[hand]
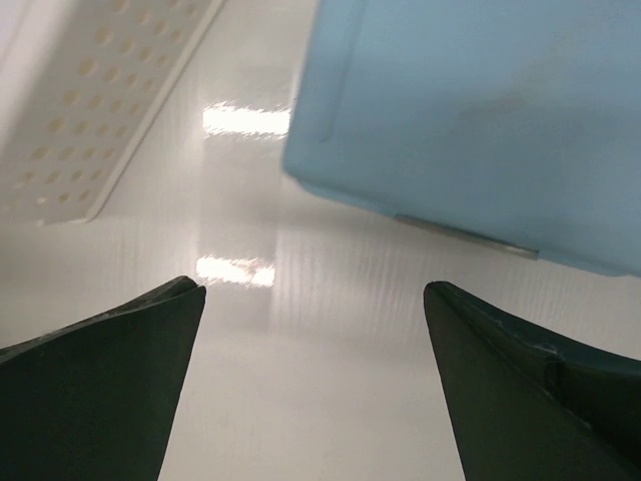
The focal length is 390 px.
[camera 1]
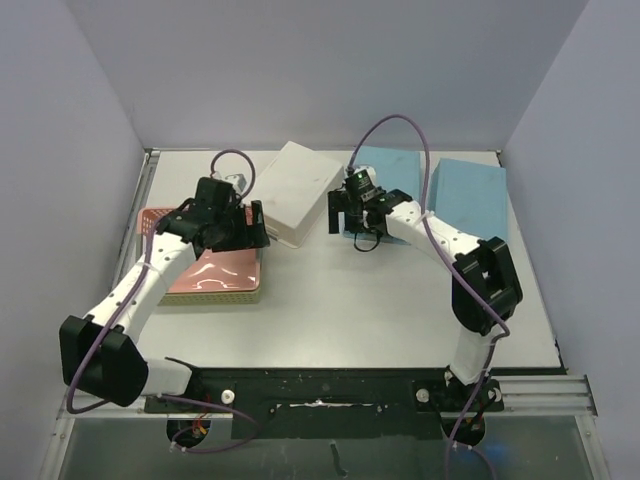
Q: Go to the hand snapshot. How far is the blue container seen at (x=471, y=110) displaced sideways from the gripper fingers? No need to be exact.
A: 5 cm right
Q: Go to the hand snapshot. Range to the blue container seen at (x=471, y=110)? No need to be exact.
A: 13 cm
